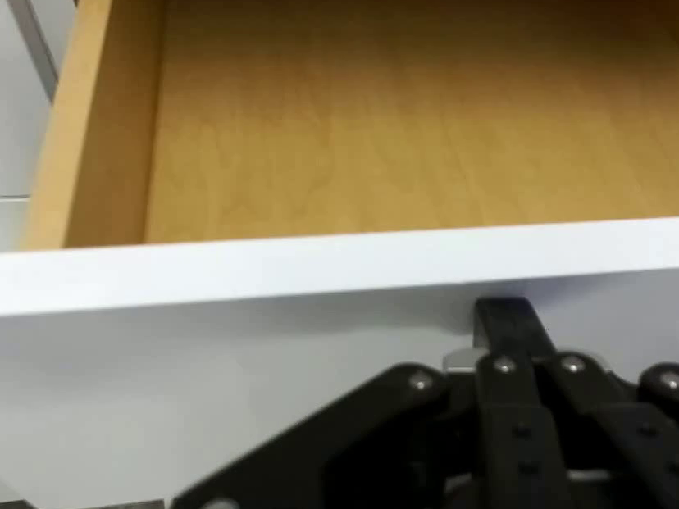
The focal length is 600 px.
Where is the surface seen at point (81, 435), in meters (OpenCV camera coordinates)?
(-0.076, 0.054, 0.184)

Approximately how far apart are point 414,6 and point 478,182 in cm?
16.2

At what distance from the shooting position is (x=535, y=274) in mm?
146

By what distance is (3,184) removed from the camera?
36.8cm

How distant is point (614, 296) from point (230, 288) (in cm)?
10.0

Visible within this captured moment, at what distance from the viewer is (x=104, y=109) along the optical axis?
0.236 meters

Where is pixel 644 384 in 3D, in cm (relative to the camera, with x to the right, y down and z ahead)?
(6.1, 2.6, 11.6)

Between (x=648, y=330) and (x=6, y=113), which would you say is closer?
(x=648, y=330)

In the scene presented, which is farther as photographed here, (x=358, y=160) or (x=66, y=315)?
(x=358, y=160)

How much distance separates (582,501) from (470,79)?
0.323 meters

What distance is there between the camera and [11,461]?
19.2 cm

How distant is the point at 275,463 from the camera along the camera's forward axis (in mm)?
96

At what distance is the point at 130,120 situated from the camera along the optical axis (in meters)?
0.274

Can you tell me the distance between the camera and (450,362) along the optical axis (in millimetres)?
138

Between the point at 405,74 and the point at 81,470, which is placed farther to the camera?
the point at 405,74

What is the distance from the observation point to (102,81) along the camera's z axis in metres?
0.237

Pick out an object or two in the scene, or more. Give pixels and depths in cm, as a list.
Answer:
- drawer (256, 265): 14.6 cm

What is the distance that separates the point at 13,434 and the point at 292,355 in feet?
0.278
